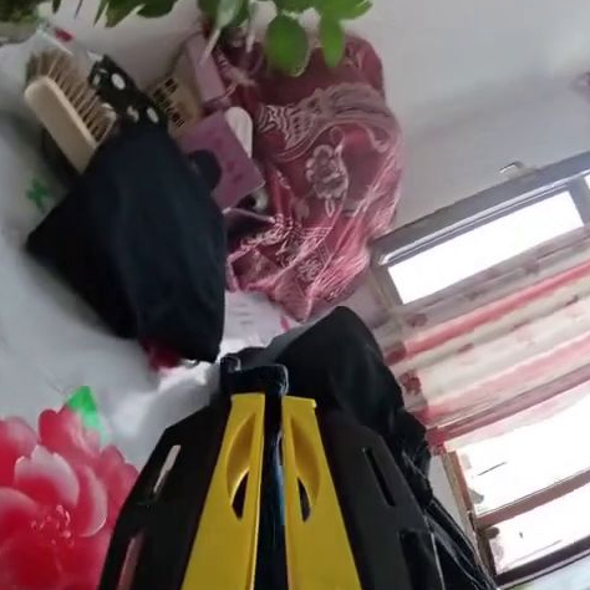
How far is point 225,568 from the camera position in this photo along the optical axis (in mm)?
54

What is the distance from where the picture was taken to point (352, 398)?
55.6 cm

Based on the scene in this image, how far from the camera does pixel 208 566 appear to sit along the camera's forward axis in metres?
0.054

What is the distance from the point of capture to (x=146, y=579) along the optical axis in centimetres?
4.9

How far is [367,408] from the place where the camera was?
57.1cm

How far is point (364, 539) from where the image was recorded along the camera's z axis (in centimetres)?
6.2

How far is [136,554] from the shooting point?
5.4 cm

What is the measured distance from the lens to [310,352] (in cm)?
59.3
